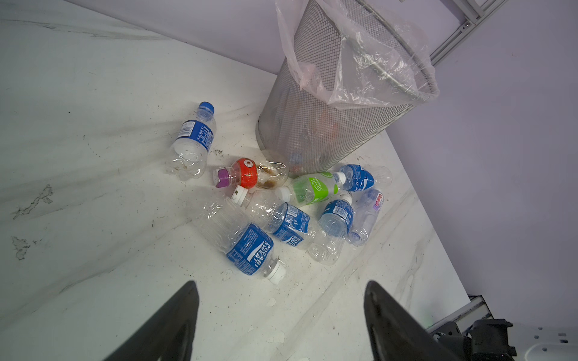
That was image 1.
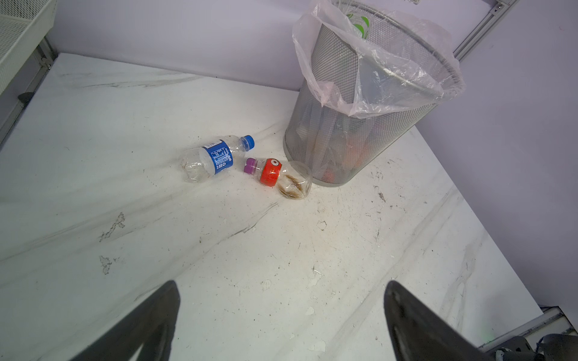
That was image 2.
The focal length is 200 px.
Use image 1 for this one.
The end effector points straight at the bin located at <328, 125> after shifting 3 inches to the right and 0 inches up.
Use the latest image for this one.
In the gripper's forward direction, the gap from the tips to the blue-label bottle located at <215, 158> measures 12 inches.
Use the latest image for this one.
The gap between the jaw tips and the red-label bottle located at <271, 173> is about 13 inches.
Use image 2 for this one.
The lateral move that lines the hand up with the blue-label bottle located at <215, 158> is 5 inches to the left.
